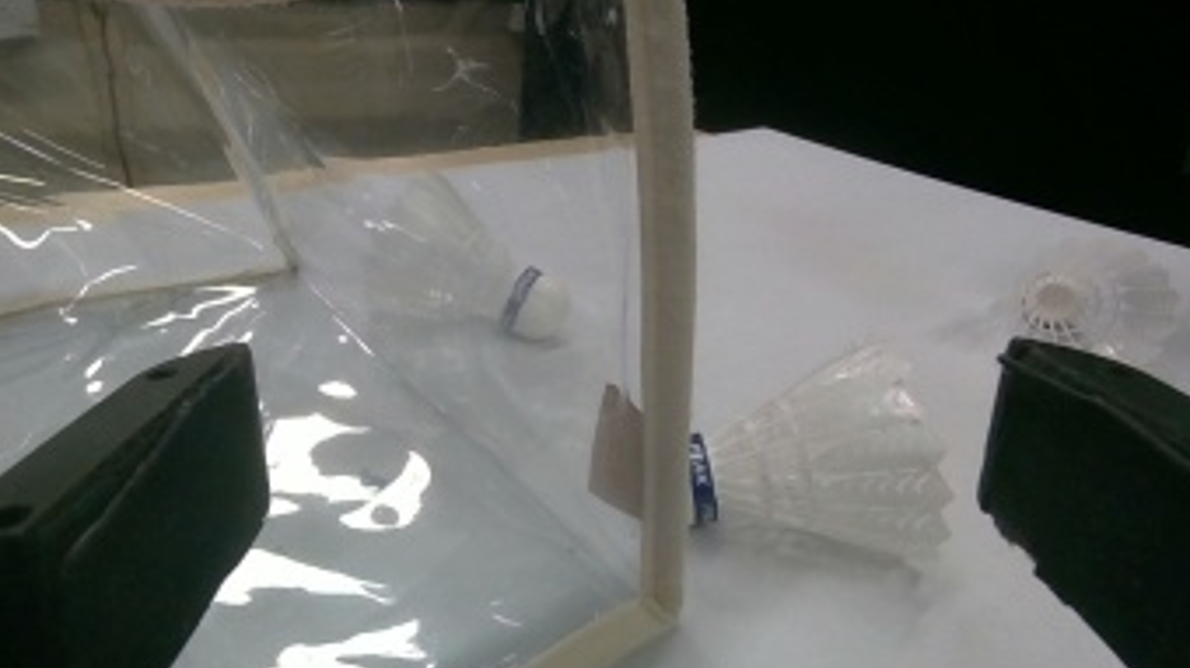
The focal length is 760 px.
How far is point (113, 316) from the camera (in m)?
0.298
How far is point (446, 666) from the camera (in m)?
0.178
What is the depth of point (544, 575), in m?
0.204
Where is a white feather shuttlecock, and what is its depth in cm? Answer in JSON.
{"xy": [1093, 302], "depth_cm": 34.8}
